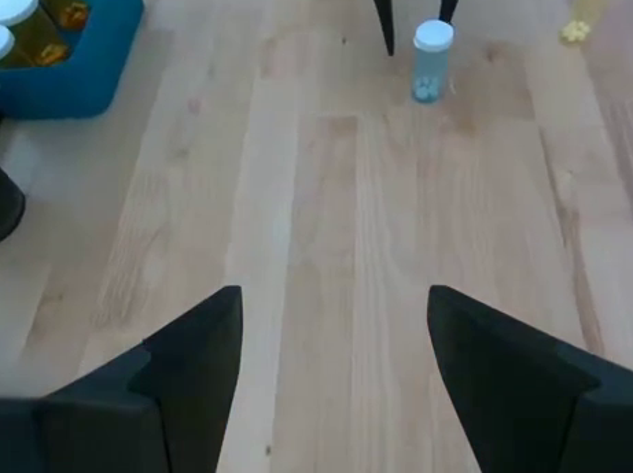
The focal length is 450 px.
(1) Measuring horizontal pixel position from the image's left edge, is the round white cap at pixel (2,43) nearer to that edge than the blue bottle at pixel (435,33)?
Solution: yes
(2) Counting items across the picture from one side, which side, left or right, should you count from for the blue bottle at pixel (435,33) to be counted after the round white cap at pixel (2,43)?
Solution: left
